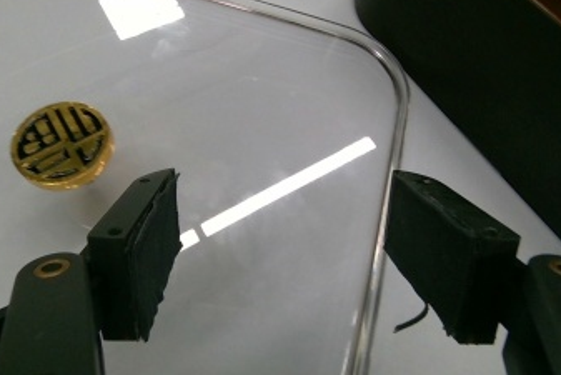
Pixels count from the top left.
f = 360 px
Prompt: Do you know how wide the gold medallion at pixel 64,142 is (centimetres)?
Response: 3.4 centimetres.

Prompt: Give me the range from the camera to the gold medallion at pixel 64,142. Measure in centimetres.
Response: 12.4 centimetres.

